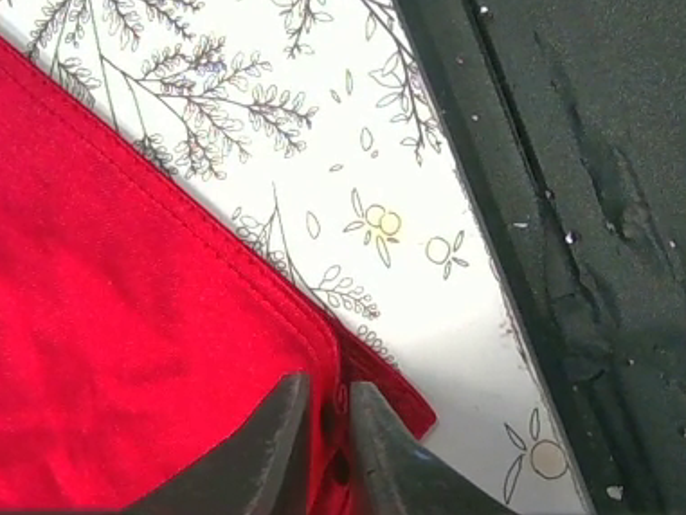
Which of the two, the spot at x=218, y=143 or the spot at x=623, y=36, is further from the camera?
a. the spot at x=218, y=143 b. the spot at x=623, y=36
a

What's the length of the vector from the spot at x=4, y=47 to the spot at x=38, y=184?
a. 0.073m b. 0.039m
b

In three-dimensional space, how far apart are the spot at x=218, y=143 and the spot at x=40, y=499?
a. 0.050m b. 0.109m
b

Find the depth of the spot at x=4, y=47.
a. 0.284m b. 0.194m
b

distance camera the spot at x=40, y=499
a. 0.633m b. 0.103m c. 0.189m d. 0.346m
c

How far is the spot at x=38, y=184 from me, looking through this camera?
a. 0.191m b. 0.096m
a

